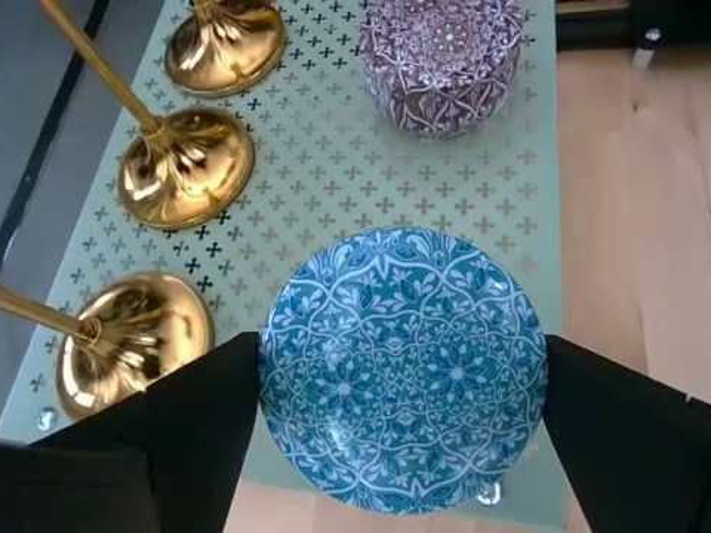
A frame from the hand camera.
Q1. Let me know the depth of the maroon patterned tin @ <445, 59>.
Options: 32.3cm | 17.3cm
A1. 17.3cm

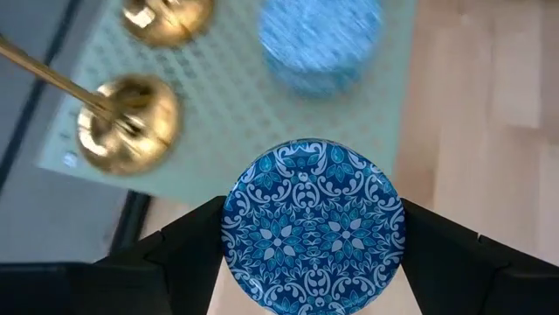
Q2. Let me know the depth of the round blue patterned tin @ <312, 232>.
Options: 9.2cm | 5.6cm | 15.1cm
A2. 9.2cm

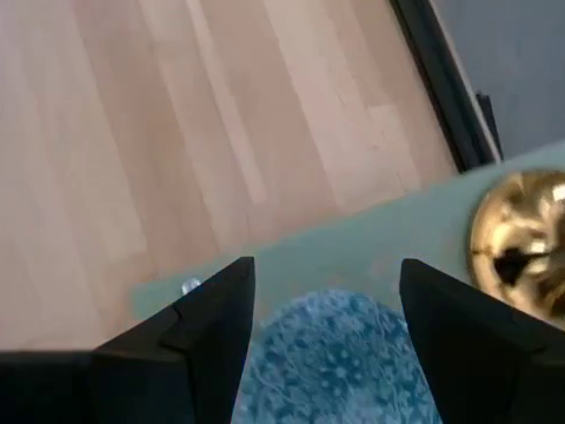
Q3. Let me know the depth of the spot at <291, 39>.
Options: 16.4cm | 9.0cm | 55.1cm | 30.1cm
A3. 30.1cm

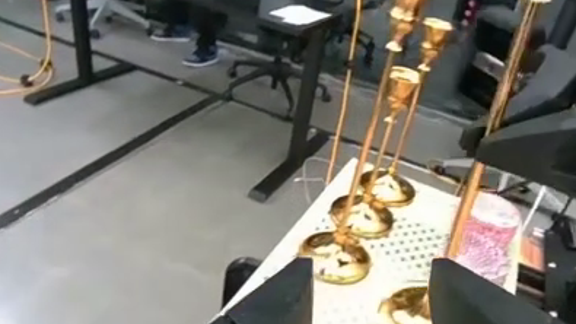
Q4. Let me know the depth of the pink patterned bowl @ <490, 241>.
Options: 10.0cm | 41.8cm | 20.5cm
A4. 41.8cm

